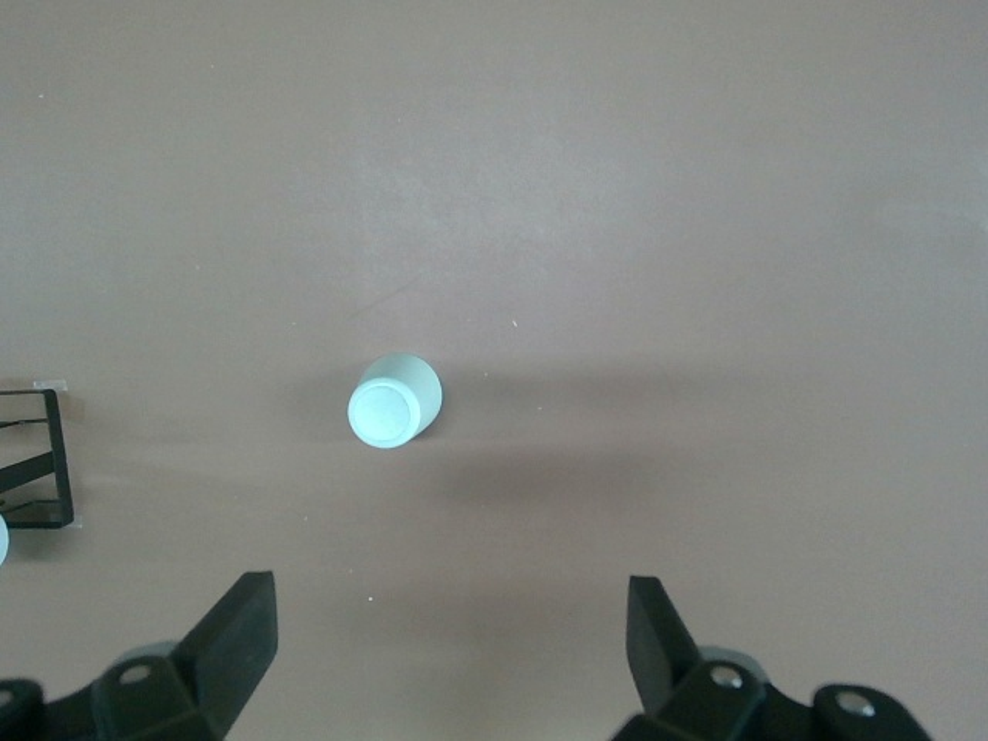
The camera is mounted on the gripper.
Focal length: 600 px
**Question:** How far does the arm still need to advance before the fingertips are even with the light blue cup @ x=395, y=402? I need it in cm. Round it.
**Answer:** 29 cm

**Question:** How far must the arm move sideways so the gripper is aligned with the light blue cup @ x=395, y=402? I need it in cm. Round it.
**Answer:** 6 cm to the left

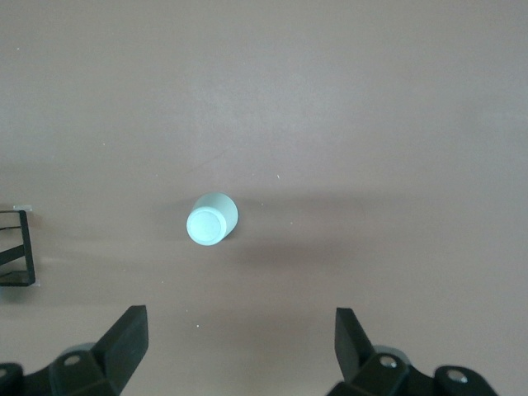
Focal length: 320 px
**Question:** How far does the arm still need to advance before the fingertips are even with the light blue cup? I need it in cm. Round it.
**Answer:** 28 cm

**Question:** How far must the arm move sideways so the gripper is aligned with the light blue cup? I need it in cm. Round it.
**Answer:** 6 cm to the left

